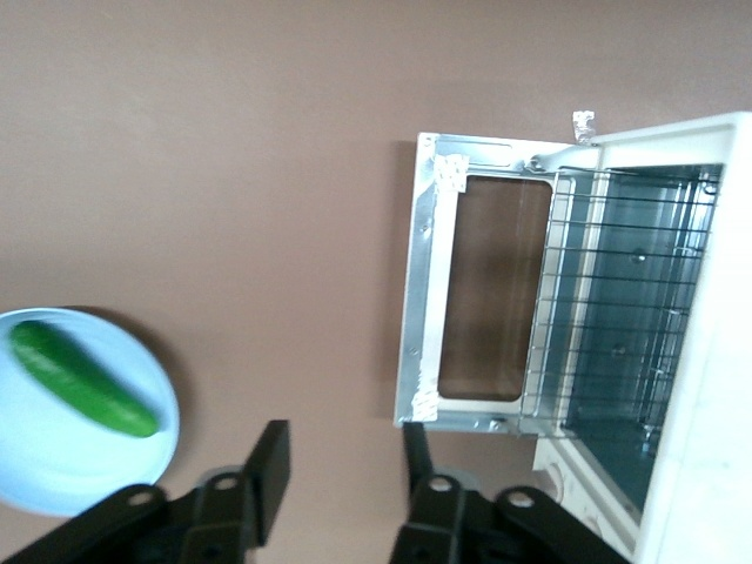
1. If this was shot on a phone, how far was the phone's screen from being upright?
Approx. 77°
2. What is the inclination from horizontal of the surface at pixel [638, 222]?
Approx. 3°
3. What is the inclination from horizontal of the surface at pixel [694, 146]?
Approx. 86°
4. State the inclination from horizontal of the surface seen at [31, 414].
Approx. 1°
